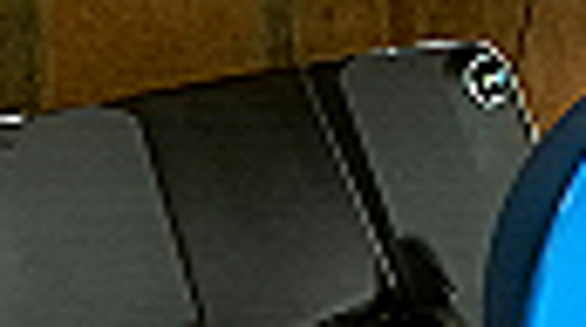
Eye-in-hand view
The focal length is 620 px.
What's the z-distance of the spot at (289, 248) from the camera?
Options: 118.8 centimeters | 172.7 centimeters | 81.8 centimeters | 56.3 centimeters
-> 56.3 centimeters
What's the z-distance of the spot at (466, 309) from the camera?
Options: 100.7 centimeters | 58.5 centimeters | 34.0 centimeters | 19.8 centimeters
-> 58.5 centimeters
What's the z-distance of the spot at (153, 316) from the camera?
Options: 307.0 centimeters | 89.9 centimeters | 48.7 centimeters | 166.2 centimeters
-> 48.7 centimeters
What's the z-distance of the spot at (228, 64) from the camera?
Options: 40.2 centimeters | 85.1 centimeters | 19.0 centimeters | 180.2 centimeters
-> 85.1 centimeters
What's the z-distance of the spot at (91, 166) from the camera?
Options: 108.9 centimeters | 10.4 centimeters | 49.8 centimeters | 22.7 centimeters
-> 49.8 centimeters
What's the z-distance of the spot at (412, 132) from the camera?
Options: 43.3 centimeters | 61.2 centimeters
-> 61.2 centimeters
